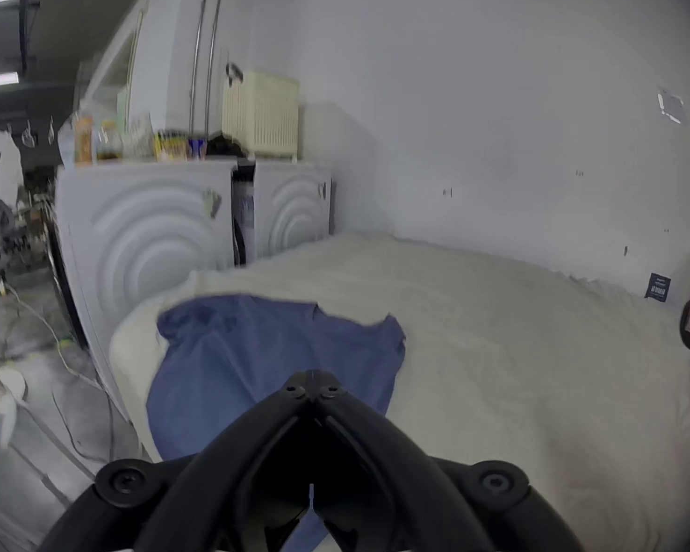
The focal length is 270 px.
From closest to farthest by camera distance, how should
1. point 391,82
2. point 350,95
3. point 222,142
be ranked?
1. point 222,142
2. point 391,82
3. point 350,95

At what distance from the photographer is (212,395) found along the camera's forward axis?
320mm

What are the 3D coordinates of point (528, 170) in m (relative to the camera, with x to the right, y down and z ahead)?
(0.849, -0.449, 0.970)

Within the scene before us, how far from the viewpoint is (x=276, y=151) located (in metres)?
1.237

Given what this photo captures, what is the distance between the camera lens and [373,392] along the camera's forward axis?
34.9 centimetres

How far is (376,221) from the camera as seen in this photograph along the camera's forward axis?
142.6 centimetres

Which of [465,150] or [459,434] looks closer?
[459,434]

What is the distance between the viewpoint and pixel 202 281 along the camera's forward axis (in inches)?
24.06

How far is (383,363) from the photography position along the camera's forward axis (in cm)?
40.5

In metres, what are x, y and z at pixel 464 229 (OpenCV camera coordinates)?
(0.584, -0.215, 1.204)

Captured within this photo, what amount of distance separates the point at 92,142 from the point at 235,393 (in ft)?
2.561

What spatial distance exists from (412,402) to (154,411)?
385 mm

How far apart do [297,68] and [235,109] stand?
0.627 meters

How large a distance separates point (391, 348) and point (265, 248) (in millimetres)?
734

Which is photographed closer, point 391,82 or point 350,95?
point 391,82

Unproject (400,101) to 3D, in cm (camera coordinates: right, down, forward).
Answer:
(31.2, -87.5, 115.4)

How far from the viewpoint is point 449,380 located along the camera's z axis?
38.1cm

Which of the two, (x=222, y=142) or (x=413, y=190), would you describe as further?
(x=413, y=190)

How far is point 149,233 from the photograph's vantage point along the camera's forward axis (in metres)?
0.578

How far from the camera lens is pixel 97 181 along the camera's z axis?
15.93 inches

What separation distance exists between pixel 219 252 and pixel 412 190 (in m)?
0.956

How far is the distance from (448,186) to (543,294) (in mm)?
691

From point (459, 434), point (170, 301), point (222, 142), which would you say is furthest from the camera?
point (222, 142)
